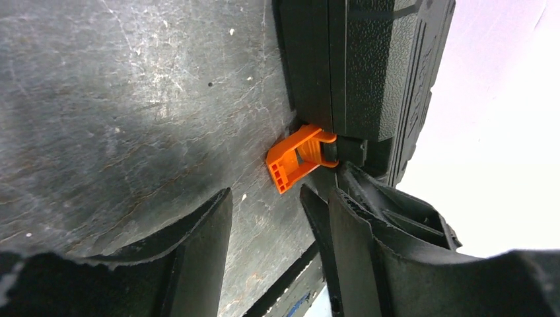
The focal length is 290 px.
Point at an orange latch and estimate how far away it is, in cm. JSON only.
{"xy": [288, 170], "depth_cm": 20.2}
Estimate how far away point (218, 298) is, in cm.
11.2
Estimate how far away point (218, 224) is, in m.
0.111
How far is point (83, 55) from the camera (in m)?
0.081
